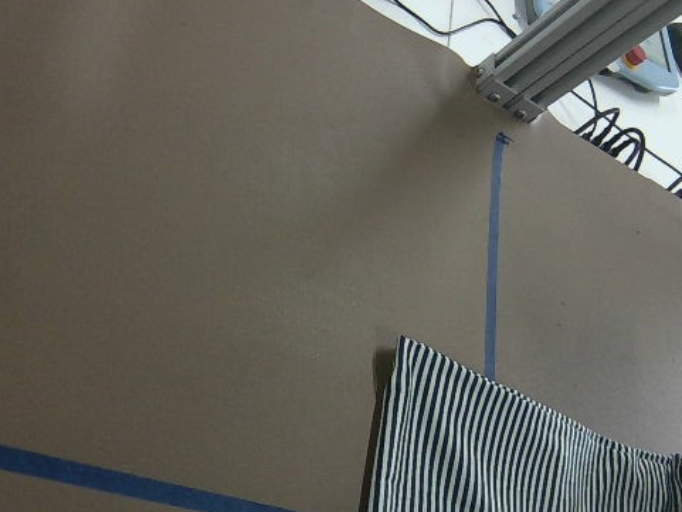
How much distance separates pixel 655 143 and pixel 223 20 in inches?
28.29

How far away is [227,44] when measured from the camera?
0.455 m

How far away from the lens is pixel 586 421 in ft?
1.676

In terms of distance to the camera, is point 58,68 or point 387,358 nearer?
point 58,68

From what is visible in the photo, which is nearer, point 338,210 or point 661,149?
point 338,210

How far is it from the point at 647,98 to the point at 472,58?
361mm

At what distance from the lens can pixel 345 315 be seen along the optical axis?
16.82 inches

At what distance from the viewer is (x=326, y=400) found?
0.399 metres

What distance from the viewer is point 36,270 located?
34.0 cm

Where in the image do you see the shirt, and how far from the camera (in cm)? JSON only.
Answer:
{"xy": [519, 492], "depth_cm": 44.8}

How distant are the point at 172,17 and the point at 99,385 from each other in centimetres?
24.5

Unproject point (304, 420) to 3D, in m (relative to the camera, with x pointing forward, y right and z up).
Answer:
(0.387, -0.021, -0.096)

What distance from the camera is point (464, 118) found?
55.9cm

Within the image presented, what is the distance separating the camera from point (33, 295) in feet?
1.101

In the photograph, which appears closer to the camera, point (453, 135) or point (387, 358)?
point (387, 358)

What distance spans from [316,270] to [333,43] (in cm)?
19.3

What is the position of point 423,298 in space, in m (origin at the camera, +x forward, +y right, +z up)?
(0.467, 0.058, -0.030)

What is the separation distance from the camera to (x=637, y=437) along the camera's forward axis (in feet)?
1.751
